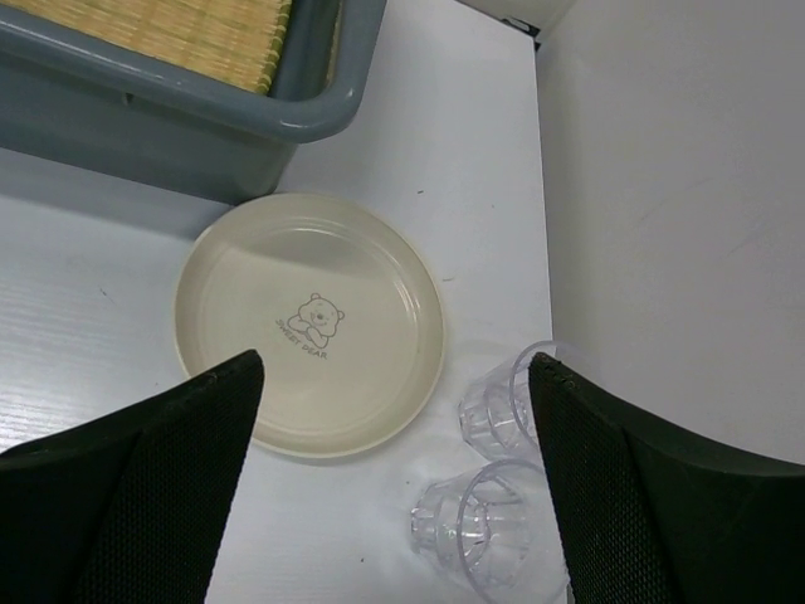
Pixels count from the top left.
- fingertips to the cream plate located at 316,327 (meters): 0.23
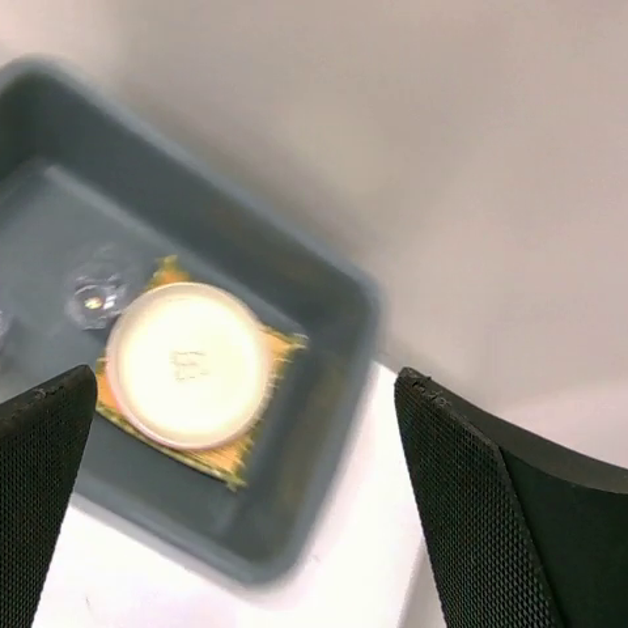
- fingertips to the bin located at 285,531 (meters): 0.39
